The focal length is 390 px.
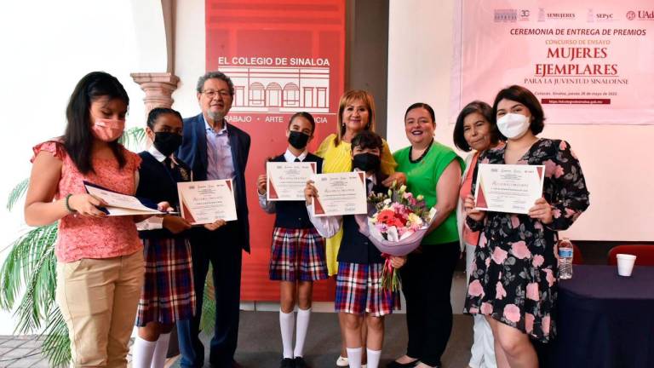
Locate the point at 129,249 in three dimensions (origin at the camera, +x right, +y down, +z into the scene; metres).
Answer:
(-0.84, 0.28, 1.68)

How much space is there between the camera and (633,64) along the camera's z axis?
12.1 ft

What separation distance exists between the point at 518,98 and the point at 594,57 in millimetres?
2673

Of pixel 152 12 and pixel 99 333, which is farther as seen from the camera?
pixel 152 12

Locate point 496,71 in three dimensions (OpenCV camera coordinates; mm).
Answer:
(1632, -1076, 3787)

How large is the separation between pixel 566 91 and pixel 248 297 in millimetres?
3678

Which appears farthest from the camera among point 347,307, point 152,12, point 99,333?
point 152,12

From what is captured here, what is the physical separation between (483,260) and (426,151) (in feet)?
2.83

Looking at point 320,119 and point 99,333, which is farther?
point 320,119

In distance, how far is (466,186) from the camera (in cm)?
257

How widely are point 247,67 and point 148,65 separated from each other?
0.95 meters

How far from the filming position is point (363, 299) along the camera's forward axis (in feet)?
7.45

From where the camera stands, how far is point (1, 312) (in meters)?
3.85

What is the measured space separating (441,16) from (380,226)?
273 centimetres

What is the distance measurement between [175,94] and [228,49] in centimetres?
72

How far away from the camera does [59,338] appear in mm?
2697

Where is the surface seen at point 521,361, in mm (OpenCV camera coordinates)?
(892, 814, 1808)

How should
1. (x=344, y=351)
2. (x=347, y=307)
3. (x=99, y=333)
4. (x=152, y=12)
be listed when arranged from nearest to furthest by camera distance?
(x=99, y=333), (x=347, y=307), (x=344, y=351), (x=152, y=12)

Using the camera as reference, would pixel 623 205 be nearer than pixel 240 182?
No

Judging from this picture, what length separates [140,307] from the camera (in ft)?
6.81

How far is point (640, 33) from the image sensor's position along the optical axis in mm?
3688

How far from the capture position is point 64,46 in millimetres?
4082

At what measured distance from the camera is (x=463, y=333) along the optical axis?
3625mm
